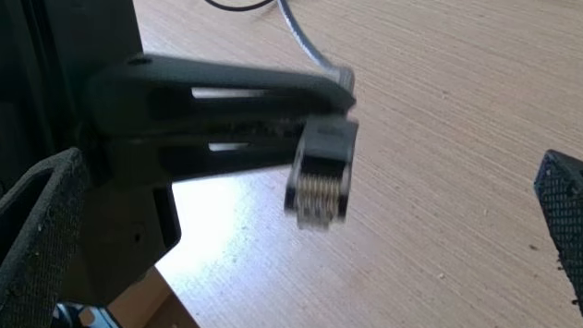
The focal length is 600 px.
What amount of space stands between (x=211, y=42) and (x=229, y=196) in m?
0.259

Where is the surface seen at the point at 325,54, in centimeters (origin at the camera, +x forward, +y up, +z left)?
(63.9, 11.6, -3.6)

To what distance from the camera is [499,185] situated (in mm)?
454

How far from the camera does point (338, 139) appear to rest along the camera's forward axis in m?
0.137

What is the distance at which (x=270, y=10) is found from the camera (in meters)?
0.742

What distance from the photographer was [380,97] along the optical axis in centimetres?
56.3

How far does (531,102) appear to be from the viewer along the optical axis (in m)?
0.470

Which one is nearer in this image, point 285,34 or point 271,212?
point 271,212

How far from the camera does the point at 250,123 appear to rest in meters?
0.159

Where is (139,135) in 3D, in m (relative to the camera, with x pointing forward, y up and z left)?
(0.166, 0.008, 0.043)

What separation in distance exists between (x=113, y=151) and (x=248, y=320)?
0.386 meters

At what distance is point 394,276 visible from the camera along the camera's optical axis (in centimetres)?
46.6

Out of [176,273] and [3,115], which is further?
[176,273]

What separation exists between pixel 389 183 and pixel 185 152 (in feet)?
1.188

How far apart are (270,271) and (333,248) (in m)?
0.068

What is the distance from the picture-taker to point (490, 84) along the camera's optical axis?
50.1 centimetres

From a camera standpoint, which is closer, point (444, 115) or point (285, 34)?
point (444, 115)

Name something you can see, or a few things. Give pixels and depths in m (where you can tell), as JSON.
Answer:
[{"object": "bench", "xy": [504, 158], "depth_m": 0.461}, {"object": "ethernet cable", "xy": [323, 170]}]
